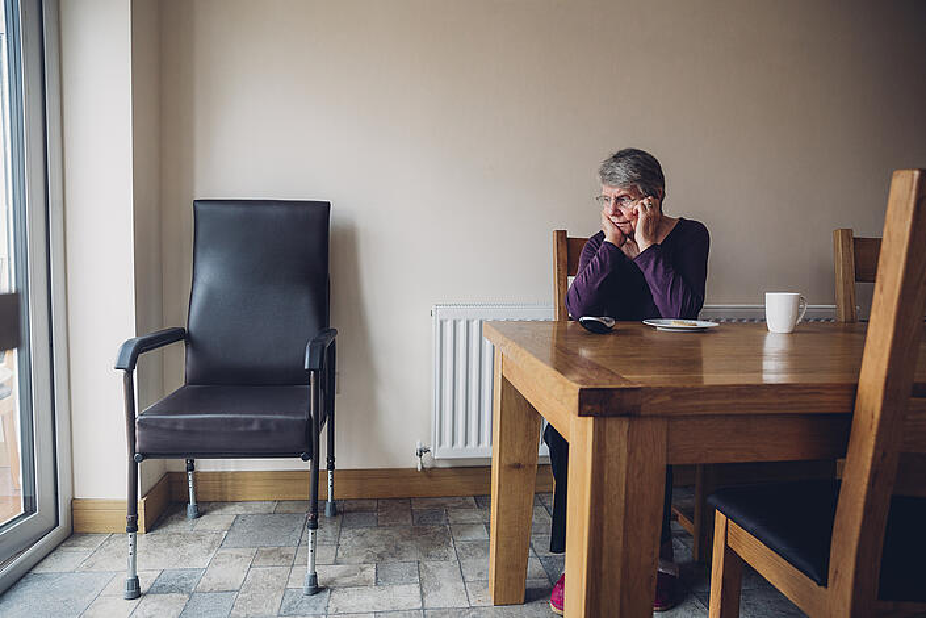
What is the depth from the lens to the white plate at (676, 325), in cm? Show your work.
Edge pixels: (642, 322), (719, 324)
Physical size across the view ≈ 19.5 cm
Apparent size = √((719 − 642)² + (324 − 322)²) = 77 px
Focal length ≈ 620 px
Depth = focal length × physical size ÷ apparent size = 620 × 19.5 ÷ 77 = 157.0 cm
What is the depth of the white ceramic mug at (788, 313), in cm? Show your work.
Edge pixels: (764, 309), (806, 309)
Physical size across the view ≈ 10.7 cm
Apparent size = 806 − 764 = 42 px
Depth = focal length × physical size ÷ apparent size = 620 × 10.7 ÷ 42 = 158.0 cm
